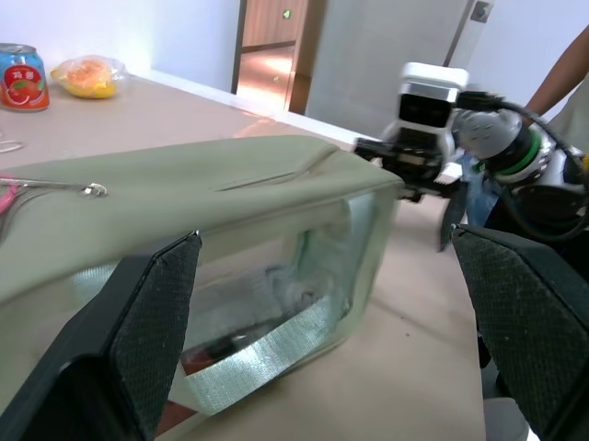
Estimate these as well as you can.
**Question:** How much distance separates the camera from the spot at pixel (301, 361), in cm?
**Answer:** Roughly 26.3 cm

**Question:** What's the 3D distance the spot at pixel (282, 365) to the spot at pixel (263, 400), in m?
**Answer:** Roughly 0.026 m

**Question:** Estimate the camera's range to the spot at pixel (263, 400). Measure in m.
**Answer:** Roughly 0.234 m

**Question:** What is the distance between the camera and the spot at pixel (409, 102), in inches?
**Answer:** Roughly 11.8 in

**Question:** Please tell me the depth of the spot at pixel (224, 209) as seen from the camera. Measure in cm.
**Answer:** Roughly 15.9 cm

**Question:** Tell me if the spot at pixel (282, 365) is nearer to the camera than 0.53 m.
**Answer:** Yep

